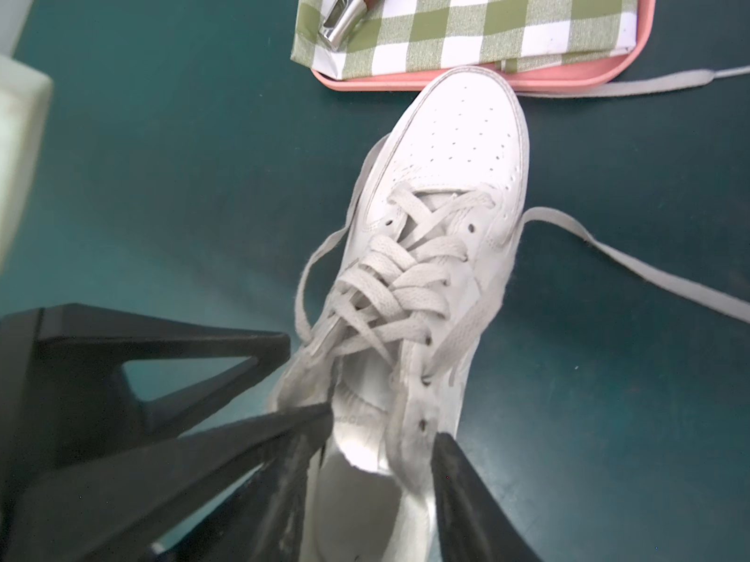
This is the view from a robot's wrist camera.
- For someone behind the camera facing the same way, is the pink tray located at 635,56 on their right-hand side?
= yes
- A hand reaching in from which edge of the photo is less likely to knock the pink tray located at 635,56, right or left?
= left
